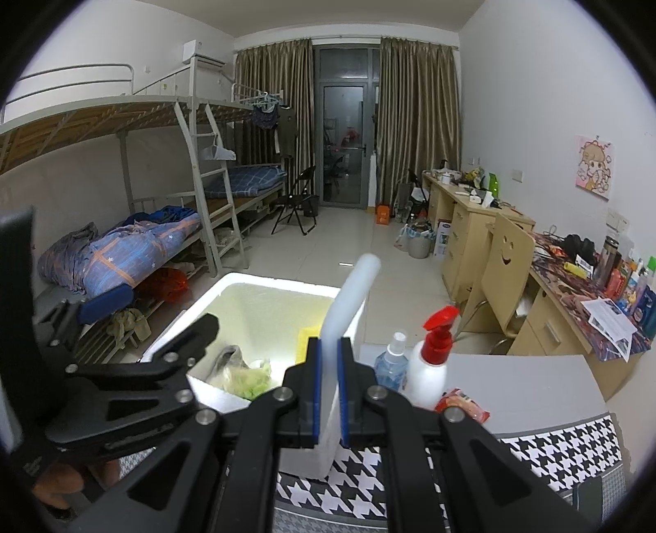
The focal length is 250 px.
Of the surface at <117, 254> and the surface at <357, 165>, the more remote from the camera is the surface at <357, 165>.
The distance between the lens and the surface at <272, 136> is 3.22 m.
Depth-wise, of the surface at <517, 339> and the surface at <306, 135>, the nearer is the surface at <517, 339>.
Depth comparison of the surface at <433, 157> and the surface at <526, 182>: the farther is the surface at <433, 157>.
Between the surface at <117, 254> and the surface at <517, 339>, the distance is 1.84 m.
